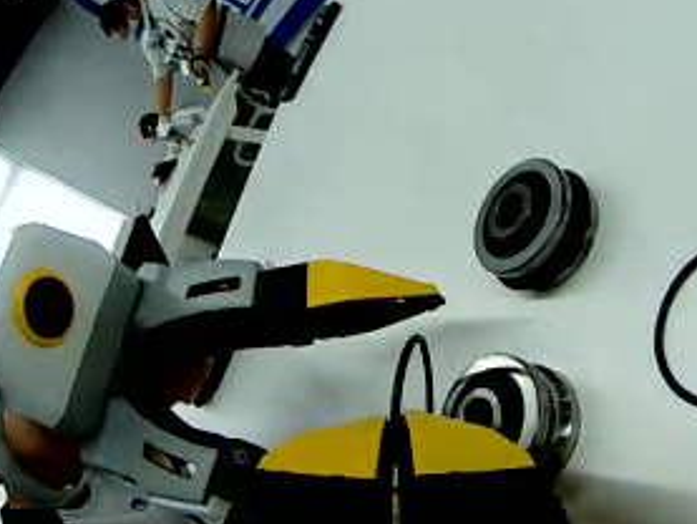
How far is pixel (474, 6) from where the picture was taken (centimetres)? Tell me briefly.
Seen from the camera, pixel (474, 6) lies at a depth of 30 cm.

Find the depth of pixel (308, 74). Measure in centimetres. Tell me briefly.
Seen from the camera, pixel (308, 74) lies at a depth of 66 cm.

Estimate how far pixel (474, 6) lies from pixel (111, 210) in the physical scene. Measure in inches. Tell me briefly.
In the real scene, pixel (111, 210) and pixel (474, 6) are separated by 182 in, point to point.

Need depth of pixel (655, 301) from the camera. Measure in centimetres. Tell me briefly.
The depth of pixel (655, 301) is 13 cm.

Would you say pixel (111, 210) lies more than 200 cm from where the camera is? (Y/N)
Y

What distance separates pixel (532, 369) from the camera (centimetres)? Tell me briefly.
From where the picture was taken, pixel (532, 369) is about 14 cm away.

